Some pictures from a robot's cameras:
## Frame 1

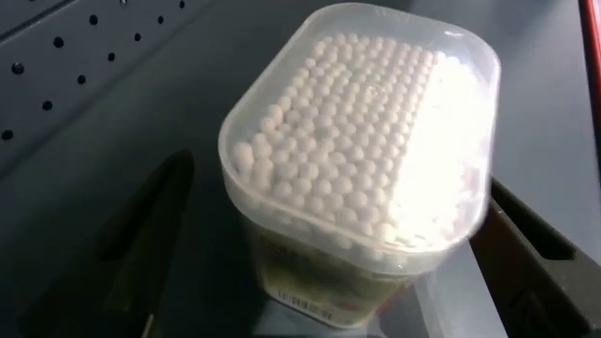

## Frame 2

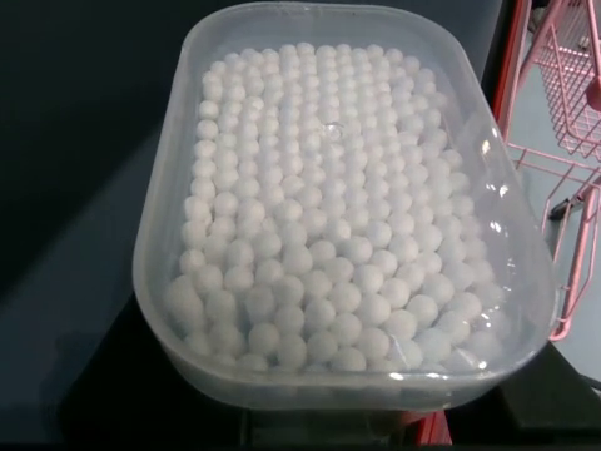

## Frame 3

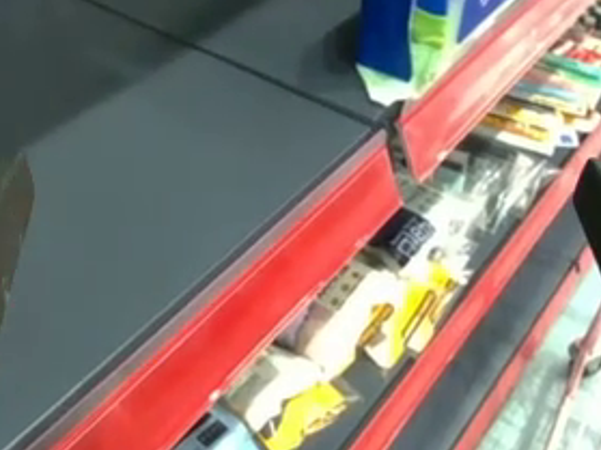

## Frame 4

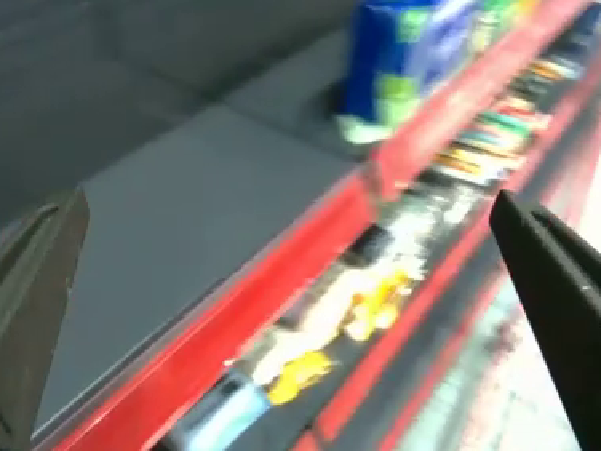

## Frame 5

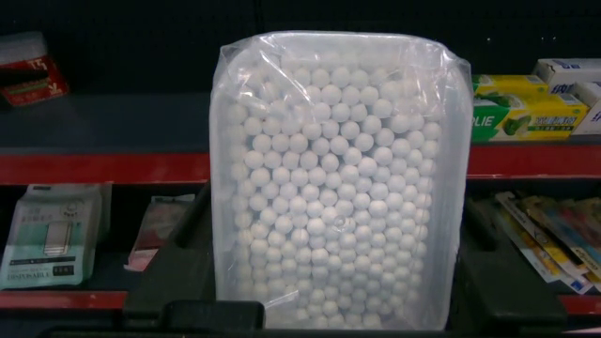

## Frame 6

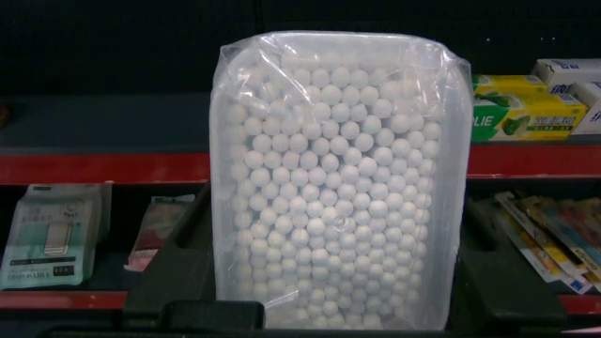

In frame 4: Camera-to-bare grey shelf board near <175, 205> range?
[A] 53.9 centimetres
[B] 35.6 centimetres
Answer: B
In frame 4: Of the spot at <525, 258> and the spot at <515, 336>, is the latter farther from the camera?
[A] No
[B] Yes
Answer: B
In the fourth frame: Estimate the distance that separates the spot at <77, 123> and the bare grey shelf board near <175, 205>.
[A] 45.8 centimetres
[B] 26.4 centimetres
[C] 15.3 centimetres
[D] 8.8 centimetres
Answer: C
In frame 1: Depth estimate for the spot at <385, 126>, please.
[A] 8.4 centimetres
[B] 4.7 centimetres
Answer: A
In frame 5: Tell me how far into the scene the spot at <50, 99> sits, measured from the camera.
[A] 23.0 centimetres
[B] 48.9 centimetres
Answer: B
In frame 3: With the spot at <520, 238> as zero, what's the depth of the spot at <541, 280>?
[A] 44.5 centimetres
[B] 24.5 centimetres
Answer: A
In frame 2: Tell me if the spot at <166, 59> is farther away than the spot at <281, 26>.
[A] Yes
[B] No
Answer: A
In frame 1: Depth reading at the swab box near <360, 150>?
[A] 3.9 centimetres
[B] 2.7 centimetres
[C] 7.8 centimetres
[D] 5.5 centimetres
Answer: C
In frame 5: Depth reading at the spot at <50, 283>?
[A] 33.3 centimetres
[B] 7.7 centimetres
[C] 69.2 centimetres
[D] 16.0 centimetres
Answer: C
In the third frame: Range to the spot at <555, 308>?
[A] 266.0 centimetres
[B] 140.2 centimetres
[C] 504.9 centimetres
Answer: B
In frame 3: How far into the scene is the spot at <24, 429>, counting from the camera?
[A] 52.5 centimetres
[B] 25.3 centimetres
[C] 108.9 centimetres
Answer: B
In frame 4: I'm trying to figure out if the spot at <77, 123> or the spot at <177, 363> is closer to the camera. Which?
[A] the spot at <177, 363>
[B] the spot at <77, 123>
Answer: A
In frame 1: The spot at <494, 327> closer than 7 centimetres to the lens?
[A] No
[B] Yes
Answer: A
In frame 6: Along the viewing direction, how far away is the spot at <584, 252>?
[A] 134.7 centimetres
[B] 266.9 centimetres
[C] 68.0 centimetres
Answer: C
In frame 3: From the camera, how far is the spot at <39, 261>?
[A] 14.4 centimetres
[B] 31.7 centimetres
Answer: B
